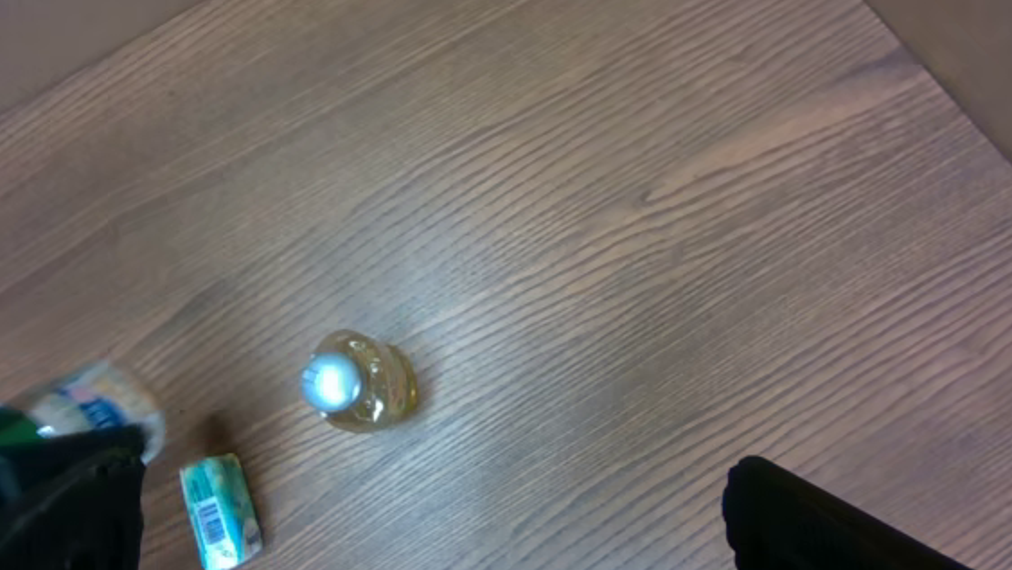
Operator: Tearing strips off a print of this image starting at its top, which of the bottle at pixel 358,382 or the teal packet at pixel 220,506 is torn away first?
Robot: The bottle.
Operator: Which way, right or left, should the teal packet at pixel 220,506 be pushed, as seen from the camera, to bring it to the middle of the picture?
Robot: Right.
